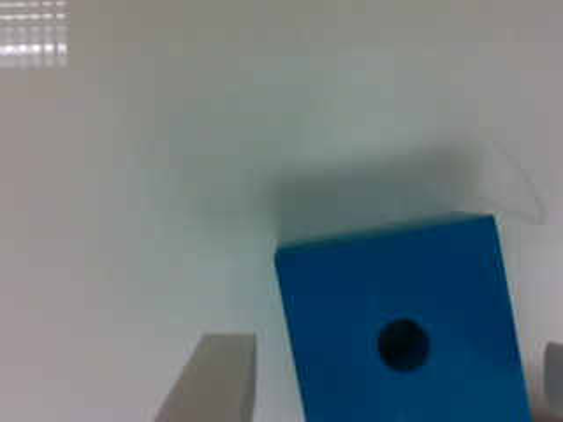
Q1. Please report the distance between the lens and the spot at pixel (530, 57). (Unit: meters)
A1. 0.191 m

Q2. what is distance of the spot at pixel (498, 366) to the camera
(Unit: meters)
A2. 0.169 m

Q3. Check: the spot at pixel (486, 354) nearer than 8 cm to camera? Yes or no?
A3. no

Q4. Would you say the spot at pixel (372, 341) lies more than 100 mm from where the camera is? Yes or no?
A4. yes

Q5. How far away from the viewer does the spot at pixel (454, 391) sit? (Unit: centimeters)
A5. 17.0 cm

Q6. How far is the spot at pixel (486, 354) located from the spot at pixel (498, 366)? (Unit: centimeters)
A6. 0.5 cm

